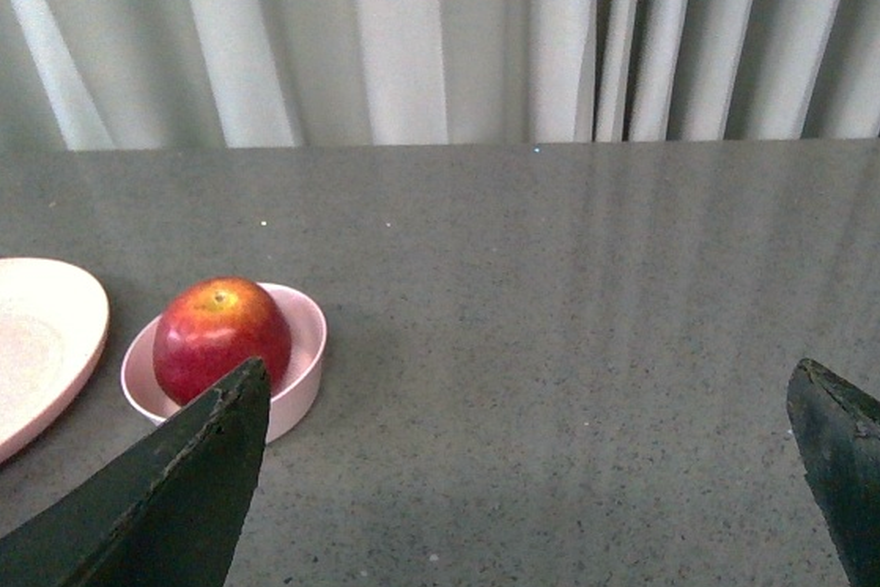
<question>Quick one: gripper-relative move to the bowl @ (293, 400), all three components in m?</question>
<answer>left by 0.118 metres / down by 0.201 metres / forward by 0.196 metres</answer>
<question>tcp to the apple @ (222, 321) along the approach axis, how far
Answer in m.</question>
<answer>0.207 metres</answer>
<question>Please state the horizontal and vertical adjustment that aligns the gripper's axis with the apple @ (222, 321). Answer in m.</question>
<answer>left by 0.154 metres / down by 0.151 metres</answer>
